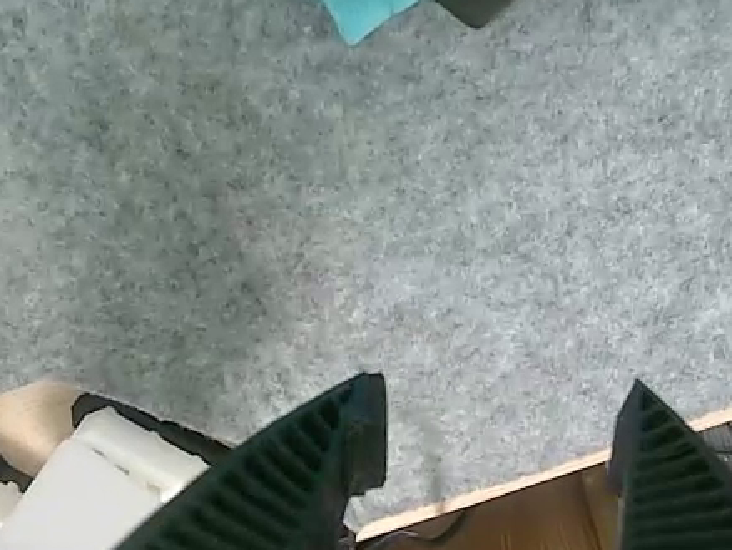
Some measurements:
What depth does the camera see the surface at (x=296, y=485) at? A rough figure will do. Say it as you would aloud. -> Ten centimetres
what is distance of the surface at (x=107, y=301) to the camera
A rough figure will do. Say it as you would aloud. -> Twenty-three centimetres
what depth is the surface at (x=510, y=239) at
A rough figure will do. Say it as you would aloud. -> Twenty-two centimetres
